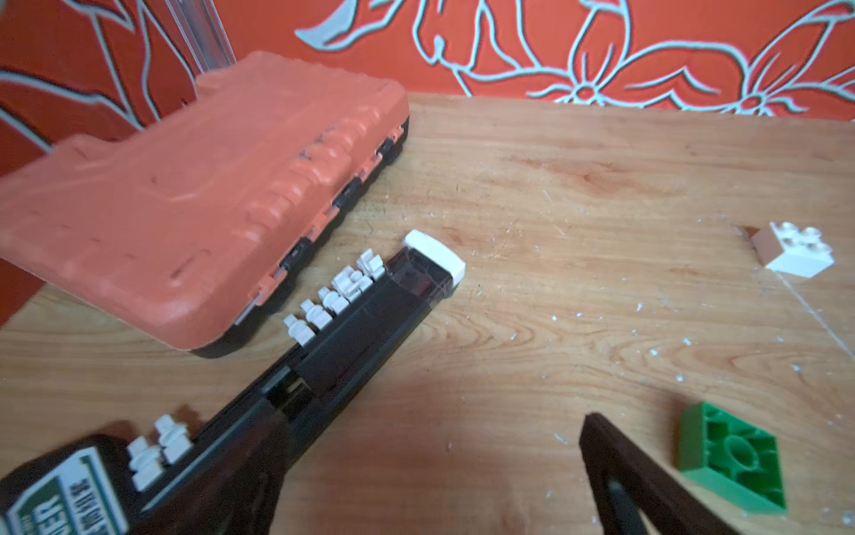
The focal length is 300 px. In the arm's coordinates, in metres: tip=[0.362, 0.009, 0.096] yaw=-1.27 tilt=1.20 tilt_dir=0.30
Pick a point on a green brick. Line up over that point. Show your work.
Green brick: at (728, 452)
Where the gripper would land: (430, 472)
Gap right in the picture ≈ 0.144 m
Gap up in the picture ≈ 0.006 m
Picture right, in the arm's axes = (cos(yaw), sin(yaw)) = (cos(-1.27), sin(-1.27)) = (0.296, -0.955)
Picture up, in the arm's axes = (-sin(yaw), cos(yaw)) = (0.955, 0.296)
Move = gap right · picture right + gap up · picture up = 0.144 · (0.296, -0.955) + 0.006 · (0.955, 0.296) = (0.048, -0.136) m
Target = tip + move = (0.362, 0.009) + (0.048, -0.136) = (0.410, -0.127) m
Distance to move = √(0.048² + (-0.136)²) = 0.144 m
Lined up before moving (within 0.02 m)? 0.144 ≥ 0.02, so no
